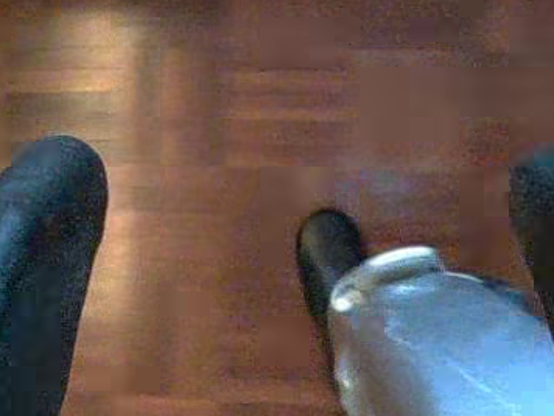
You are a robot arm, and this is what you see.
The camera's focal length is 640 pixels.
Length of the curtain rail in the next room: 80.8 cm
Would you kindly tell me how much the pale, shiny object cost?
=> Sorry, the photo can't tell me
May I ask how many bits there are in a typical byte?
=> Eight bits
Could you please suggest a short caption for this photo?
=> Gripper above a wooden floor
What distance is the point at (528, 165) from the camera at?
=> 10.0cm, roughly.
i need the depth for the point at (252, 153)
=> Around 68.3cm.
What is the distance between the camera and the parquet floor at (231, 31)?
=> Somewhere near 66.8cm.
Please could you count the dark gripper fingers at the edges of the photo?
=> There are two dark gripper fingers at the edges.
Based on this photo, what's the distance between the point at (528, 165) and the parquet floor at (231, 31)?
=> 60.4cm or so.
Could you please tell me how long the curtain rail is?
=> 80.8 cm
